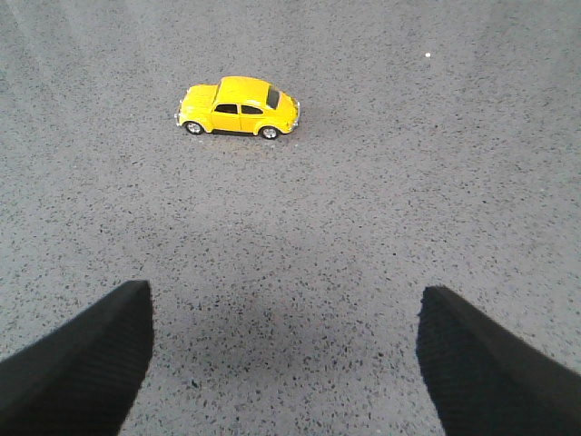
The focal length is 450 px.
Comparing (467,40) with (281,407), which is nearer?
(281,407)

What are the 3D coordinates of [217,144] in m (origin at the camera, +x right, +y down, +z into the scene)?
(-0.063, -0.056, 0.400)

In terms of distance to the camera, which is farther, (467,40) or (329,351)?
(467,40)

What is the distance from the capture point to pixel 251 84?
388 mm

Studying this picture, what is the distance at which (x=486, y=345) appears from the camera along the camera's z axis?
0.280ft

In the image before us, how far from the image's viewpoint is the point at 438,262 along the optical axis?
12.82 inches

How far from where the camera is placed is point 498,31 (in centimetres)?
48.6

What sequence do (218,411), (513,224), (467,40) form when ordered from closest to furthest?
(218,411)
(513,224)
(467,40)

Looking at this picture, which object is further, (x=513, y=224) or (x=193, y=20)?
(x=193, y=20)

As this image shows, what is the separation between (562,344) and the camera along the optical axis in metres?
0.29

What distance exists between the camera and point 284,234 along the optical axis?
34.2 centimetres

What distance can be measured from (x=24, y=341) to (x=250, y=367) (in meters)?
0.15

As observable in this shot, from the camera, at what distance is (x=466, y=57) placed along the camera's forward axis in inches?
18.17

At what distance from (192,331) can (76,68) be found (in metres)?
0.32

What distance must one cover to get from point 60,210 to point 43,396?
0.33 meters

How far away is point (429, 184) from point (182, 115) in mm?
220

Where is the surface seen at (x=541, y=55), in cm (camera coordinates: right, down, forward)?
(25.9, -15.5, 46.0)

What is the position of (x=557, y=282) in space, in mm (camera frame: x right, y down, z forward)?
(188, 52, 314)

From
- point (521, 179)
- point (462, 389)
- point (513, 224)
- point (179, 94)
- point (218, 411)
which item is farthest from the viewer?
point (179, 94)

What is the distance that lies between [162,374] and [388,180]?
0.735 ft

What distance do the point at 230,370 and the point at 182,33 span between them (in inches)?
14.61

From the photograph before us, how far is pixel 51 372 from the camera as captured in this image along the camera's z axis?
72 mm

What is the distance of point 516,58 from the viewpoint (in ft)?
1.51
